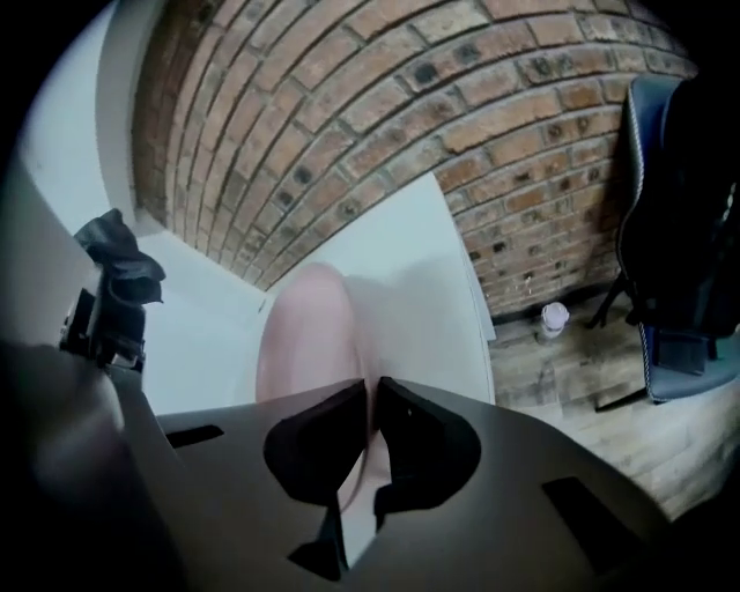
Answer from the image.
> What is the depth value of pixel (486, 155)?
Roughly 23.2 cm from the viewpoint.
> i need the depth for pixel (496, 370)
Close to 64.2 cm.
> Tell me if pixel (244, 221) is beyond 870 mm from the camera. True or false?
false
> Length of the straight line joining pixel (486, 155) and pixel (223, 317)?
It comes to 96.2 cm.
